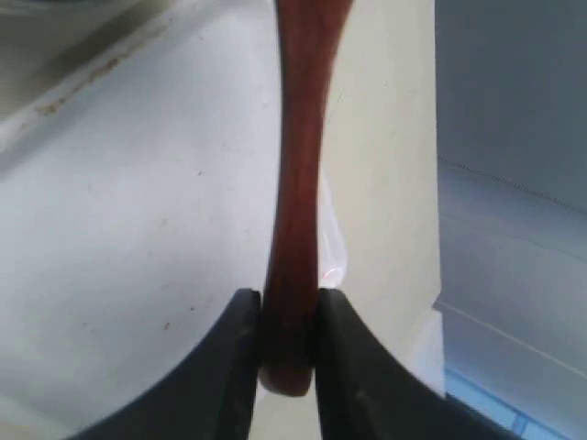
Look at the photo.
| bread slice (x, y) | Can't see any bread slice |
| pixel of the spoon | [298, 175] |
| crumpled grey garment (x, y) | Crumpled grey garment not found |
